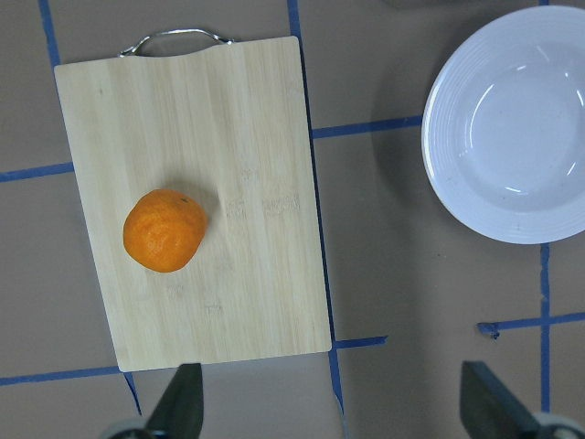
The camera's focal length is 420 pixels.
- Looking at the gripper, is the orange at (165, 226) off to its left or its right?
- Should be left.
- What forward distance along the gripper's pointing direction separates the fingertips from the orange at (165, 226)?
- Roughly 20.4 centimeters ahead of the tips.
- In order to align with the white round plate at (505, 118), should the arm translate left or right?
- My answer: right.
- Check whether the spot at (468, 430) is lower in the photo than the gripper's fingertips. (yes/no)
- Yes.
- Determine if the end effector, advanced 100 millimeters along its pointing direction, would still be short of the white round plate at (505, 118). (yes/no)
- yes
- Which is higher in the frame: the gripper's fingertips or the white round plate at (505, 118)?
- In the frame, the white round plate at (505, 118) appears higher than the gripper's fingertips.
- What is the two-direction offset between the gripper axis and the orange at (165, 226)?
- Shift 12.2 centimeters to the left and 3.2 centimeters up.
